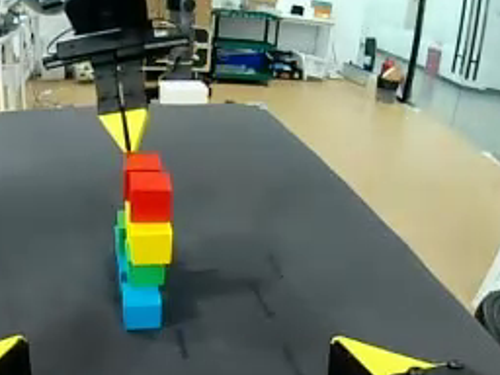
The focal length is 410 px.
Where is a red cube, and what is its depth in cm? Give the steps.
Location: (149, 184)
Edges: (150, 172), (150, 221)
Span in pixels = 221 - 172 = 49 px
Physical span ≈ 3.7 cm
Distance from the camera = focal length * physical span / span in pixels = 410 * 3.7 / 49 = 31.0 cm
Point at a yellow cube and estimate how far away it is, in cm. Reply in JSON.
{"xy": [149, 241], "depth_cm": 30.8}
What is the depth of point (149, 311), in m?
0.323
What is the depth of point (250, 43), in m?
4.059
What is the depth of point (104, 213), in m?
0.484
